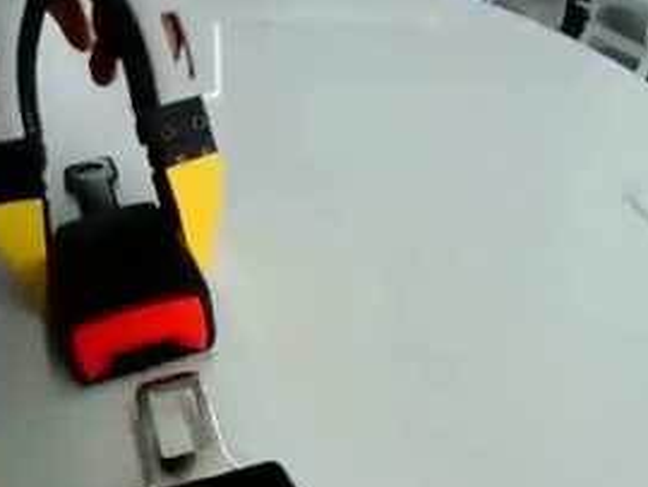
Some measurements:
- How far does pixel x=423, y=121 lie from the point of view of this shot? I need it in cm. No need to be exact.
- 36 cm
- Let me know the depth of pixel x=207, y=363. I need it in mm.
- 167 mm
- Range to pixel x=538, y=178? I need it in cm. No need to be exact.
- 32 cm
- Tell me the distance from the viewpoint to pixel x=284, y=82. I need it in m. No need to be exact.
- 0.39 m
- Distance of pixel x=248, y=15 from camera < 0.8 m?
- Yes
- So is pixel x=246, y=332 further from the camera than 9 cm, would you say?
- Yes
